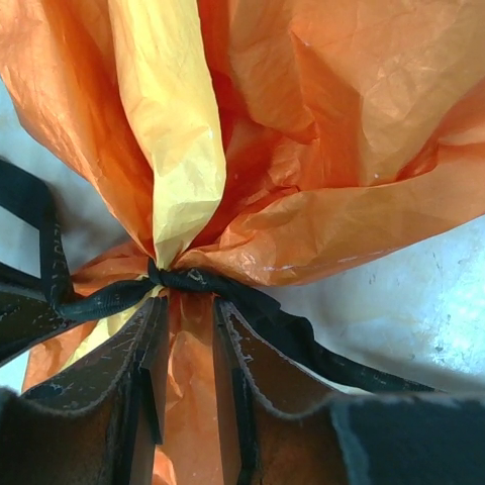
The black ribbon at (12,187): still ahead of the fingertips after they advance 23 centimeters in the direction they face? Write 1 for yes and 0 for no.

0

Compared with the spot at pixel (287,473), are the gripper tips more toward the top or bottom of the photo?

top

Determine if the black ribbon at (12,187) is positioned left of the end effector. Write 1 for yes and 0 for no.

1

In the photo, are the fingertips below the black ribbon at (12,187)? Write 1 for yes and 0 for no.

1

